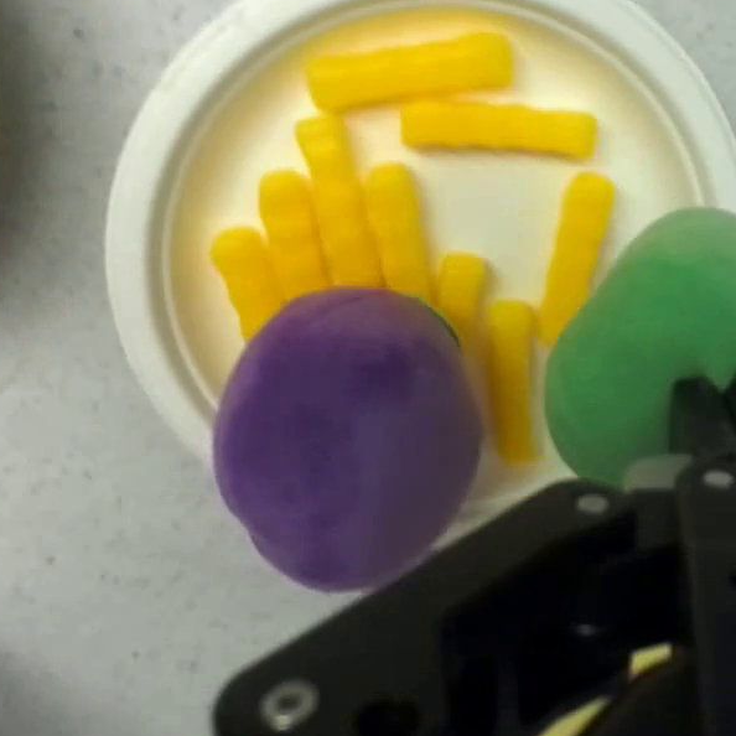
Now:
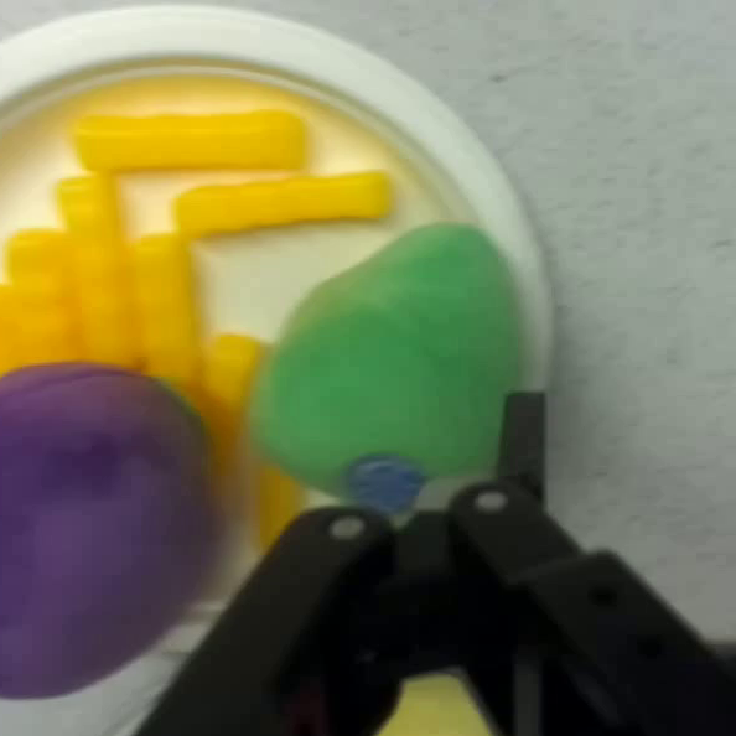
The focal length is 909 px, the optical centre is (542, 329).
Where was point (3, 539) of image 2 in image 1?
[321, 443]
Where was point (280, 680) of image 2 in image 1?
on the gripper
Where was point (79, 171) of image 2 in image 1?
[314, 112]
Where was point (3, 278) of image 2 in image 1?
[255, 219]
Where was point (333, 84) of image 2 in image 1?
[541, 0]
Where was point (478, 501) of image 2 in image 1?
on the gripper
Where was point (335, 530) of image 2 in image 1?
on the gripper
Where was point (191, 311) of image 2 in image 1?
[419, 235]
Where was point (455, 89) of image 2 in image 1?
out of view
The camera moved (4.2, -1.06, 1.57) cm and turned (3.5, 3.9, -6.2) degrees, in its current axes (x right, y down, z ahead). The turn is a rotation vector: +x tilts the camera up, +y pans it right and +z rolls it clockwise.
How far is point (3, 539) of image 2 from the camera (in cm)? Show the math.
Same point in image 1: (321, 443)
Lens distortion: small
With the camera's turn undone = (321, 443) rotated by (-3.5, -3.9, 6.2) degrees = (238, 474)
Shift in x = 238 - 3 = 235 px
Pixels from centre = 238 - 542 = -304 px
Depth = (focal length · move right - pixels from centre · move ahead) / shift = (909 · 4.2 - (-304) · 1.57) / 235 = (3817.8 - (-477.28)) / 235 = 4295.08 / 235 = 18.3 cm
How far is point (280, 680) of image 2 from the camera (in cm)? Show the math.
Same point in image 1: it moves with the camera, so can't triangulate
Estimated depth ≈ 9.0 cm
